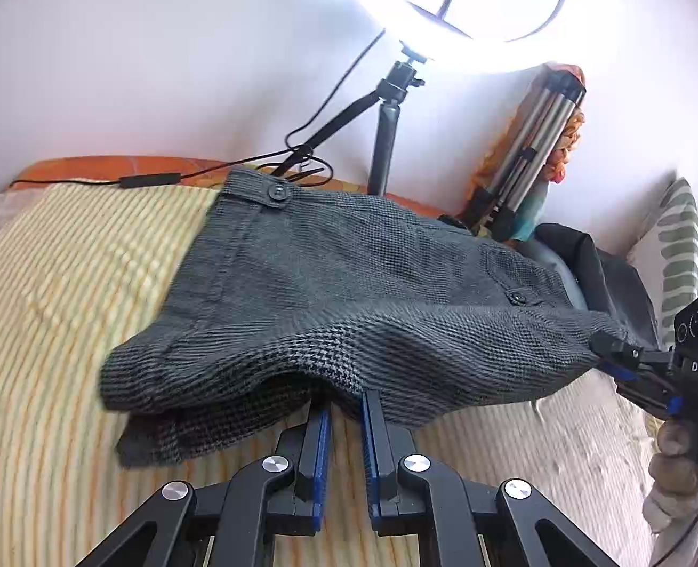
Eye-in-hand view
Q1. Give me the depth of the spot at pixel <300, 265>.
(A) 23 centimetres
(B) 39 centimetres
A1. A

Q2. Tell me how far it is between the spot at pixel <109, 442> and the spot at pixel <486, 70>.
(A) 42 centimetres
(B) 24 centimetres
A2. A

Q3. Need depth of the spot at pixel <486, 70> from the camera.
(A) 26 centimetres
(B) 37 centimetres
A3. A

Q4. For this image, is the camera closer to the spot at pixel <142, 430> or not, when compared with the spot at pixel <434, 517>?
(A) Yes
(B) No
A4. B

